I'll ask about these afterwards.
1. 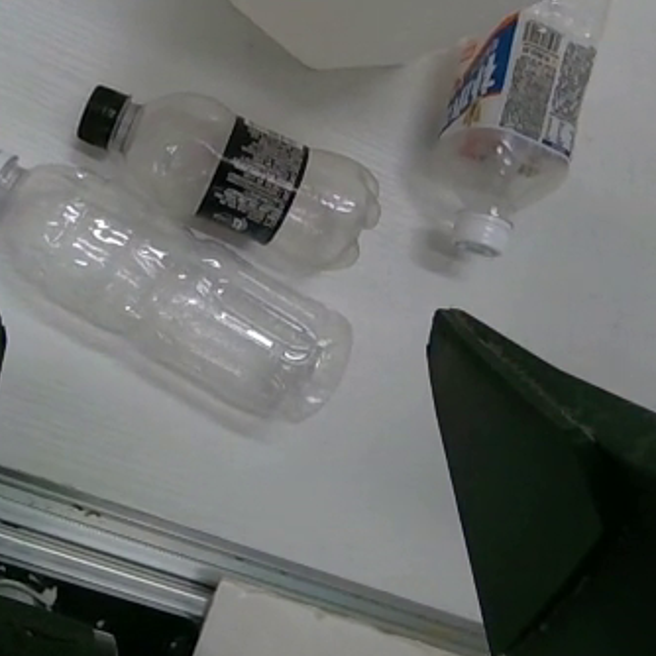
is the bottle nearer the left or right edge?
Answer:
left
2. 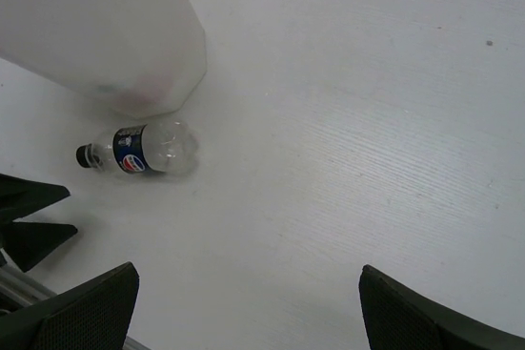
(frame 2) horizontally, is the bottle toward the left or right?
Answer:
left
